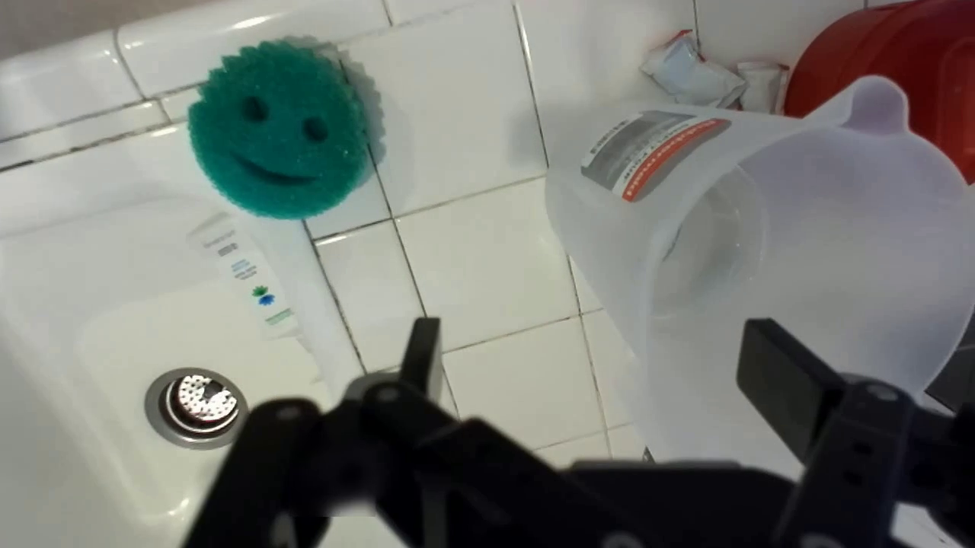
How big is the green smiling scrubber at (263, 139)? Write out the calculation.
True size ≈ 9.4 cm
Edges: (203, 170), (354, 94)
Size in pixels = √((354 − 203)² + (170 − 94)²) = 169 px
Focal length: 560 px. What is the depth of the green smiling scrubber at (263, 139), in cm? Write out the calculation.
Depth = focal length × true size ÷ size in pixels = 560 × 9.4 ÷ 169 = 31.1 cm
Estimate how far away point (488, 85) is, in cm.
35.3
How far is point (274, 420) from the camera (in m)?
0.104
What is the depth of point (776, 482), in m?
0.093
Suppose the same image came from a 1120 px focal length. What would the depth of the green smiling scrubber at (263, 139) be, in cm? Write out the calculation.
Depth = focal length × true size ÷ size in pixels = 1120 × 9.4 ÷ 169 = 62.3 cm
